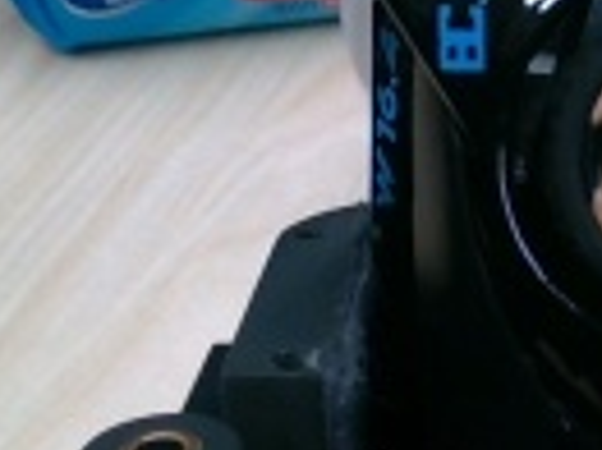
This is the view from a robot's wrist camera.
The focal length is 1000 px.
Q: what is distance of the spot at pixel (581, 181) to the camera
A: 6.6 centimetres
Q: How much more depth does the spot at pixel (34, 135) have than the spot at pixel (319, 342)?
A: 22.8 centimetres
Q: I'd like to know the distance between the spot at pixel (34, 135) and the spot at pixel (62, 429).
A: 10.4 centimetres
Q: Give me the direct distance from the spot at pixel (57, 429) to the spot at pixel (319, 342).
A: 17.0 centimetres
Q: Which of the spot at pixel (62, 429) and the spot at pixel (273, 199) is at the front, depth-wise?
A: the spot at pixel (62, 429)
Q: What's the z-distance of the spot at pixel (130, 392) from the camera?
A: 23.7 centimetres
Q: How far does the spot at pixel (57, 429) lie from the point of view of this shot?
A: 23.4 centimetres
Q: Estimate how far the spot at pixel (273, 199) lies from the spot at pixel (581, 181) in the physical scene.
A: 20.7 centimetres
